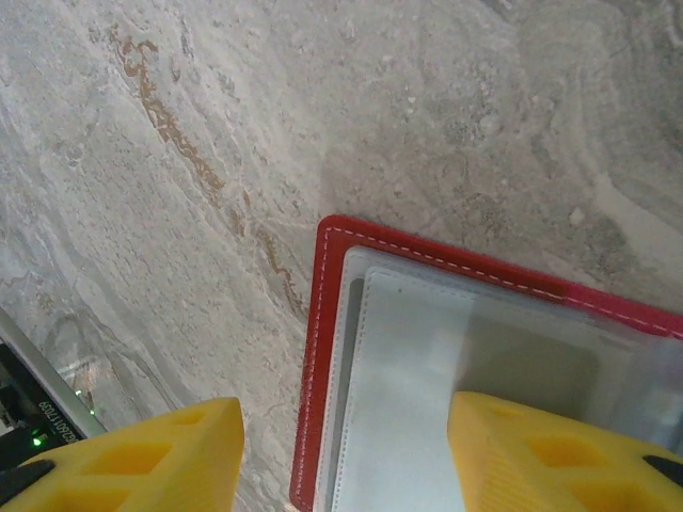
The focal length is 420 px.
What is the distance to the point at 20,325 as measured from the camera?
0.956 ft

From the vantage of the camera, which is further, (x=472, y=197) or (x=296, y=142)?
(x=296, y=142)

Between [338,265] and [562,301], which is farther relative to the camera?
[338,265]

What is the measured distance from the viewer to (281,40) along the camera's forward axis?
10.5cm

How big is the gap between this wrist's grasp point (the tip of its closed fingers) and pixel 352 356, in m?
0.021

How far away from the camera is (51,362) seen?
10.79 inches

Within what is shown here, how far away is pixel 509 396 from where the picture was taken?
0.090 metres

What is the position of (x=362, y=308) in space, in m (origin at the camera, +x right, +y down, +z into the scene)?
(0.005, 0.013, 0.105)

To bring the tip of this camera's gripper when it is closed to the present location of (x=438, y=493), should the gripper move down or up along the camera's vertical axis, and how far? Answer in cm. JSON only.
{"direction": "down", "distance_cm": 2.5}

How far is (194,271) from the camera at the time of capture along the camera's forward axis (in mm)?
153

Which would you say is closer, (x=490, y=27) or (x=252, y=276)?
(x=490, y=27)

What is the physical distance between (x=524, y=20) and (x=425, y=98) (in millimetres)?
22

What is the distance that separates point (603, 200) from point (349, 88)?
0.193 feet

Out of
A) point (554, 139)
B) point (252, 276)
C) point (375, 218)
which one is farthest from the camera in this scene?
point (252, 276)

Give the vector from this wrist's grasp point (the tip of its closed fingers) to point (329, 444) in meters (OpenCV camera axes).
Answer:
(-0.005, 0.023, 0.035)

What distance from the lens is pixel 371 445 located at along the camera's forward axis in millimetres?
115

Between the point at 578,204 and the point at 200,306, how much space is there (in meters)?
0.129

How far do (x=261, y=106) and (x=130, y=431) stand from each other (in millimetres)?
84

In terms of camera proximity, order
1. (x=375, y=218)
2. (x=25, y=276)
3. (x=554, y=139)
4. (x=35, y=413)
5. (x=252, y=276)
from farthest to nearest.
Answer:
(x=35, y=413)
(x=25, y=276)
(x=252, y=276)
(x=375, y=218)
(x=554, y=139)

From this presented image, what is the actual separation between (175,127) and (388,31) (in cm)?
8.2

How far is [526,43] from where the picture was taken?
7.5cm

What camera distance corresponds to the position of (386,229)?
101mm

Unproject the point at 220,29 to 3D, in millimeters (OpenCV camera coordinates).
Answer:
(-34, -63, 115)

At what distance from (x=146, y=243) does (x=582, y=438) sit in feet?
0.518

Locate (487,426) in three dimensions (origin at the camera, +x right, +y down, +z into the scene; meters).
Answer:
(0.026, 0.030, 0.074)

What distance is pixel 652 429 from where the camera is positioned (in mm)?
80

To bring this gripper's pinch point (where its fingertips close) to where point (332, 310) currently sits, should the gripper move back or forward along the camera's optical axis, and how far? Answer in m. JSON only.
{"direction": "forward", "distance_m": 0.022}
